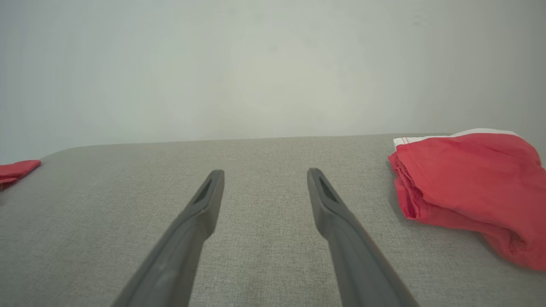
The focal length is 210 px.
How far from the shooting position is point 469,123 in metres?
0.539

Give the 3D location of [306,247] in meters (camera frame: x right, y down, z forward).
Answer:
(0.032, 0.078, 0.204)

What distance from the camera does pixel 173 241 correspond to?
67mm

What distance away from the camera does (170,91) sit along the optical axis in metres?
0.581

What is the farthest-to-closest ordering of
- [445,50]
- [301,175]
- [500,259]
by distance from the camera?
[445,50]
[301,175]
[500,259]

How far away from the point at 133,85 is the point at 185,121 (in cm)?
17.0

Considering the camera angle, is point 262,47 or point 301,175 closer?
point 301,175

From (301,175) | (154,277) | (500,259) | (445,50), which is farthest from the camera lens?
(445,50)

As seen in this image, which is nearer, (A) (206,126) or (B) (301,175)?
(B) (301,175)

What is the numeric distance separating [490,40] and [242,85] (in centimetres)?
60.0

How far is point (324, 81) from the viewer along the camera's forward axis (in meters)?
0.530

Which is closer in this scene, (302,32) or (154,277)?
(154,277)

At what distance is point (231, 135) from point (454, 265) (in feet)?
1.849

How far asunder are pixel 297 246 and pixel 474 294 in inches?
5.76

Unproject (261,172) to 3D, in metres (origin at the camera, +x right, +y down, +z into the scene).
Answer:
(-0.019, 0.006, 0.317)

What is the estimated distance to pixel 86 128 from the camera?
2.167 ft

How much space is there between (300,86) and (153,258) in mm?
549

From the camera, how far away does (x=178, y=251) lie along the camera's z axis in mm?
65

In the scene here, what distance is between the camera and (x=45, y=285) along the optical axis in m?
0.192

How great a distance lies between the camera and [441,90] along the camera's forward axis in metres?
0.512

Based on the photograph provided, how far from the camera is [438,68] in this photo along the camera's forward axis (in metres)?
0.491

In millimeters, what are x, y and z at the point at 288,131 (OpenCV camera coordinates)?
(44, -109, 601)

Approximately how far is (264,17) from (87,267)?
559 millimetres
